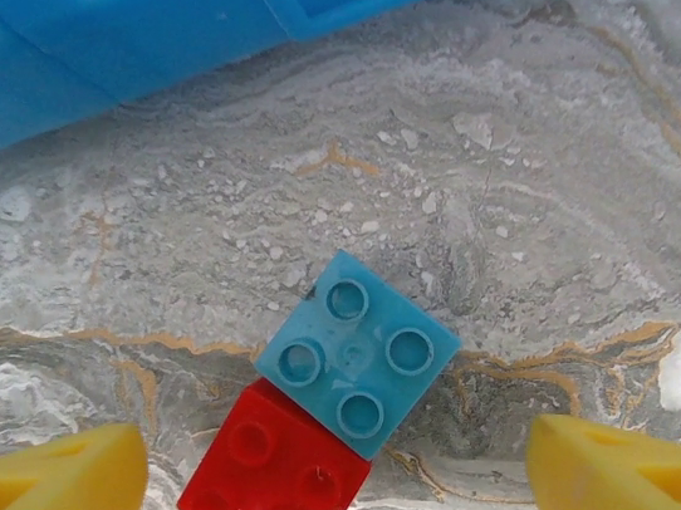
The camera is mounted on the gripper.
1. Identify whichever of point <210, 354> and point <239, 488> lies farther from the camera.
a) point <239, 488>
b) point <210, 354>
b)
2. Point <122, 440> or point <96, 349>, which one's closer?
a) point <96, 349>
b) point <122, 440>
b)
3. Estimate the camera's range to point <594, 27>.
a) 8.5 in
b) 4.7 in
c) 1.4 in
d) 2.6 in
b)
4. how far apart point <594, 27> and point <239, 488>
a) 5.3 in
b) 3.4 in
c) 2.2 in
d) 1.4 in
a)
5. What distance separates point <452, 339> from the camera?
a) 8.6 in
b) 18.9 in
c) 1.8 in
d) 3.9 in
d)
6. how far is it point <452, 339> to point <210, 354>
a) 0.8 in
b) 1.4 in
c) 0.4 in
d) 2.4 in
d)
